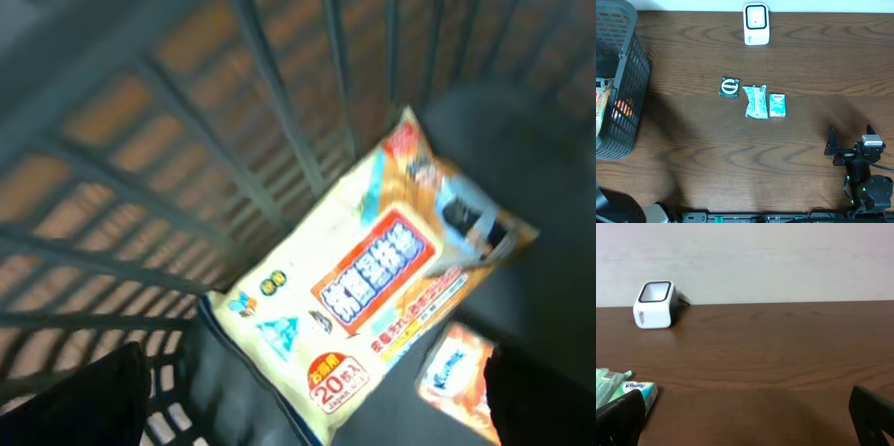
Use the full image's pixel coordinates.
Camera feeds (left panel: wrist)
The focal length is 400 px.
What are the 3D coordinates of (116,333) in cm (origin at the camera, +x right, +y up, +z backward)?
(-10.6, -6.5, -23.9)

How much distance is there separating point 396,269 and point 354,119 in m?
0.103

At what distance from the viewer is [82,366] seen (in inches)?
8.85

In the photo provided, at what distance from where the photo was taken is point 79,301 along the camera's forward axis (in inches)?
7.58

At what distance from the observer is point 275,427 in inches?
11.43

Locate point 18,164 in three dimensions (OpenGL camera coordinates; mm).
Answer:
(-81, 17, -119)

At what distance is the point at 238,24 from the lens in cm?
13.5

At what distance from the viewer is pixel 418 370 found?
28.1cm

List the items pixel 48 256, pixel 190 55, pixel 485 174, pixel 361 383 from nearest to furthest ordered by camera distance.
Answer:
pixel 190 55, pixel 48 256, pixel 361 383, pixel 485 174

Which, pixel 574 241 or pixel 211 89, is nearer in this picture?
pixel 211 89

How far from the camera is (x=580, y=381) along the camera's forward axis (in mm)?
264

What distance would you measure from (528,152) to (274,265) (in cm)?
21.6

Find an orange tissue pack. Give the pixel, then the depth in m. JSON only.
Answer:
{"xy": [460, 370], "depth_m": 0.258}

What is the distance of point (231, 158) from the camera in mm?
190

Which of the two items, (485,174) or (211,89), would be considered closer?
(211,89)

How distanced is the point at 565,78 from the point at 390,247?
172 mm

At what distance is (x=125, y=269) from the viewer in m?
0.199

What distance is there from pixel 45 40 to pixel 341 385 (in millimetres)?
244
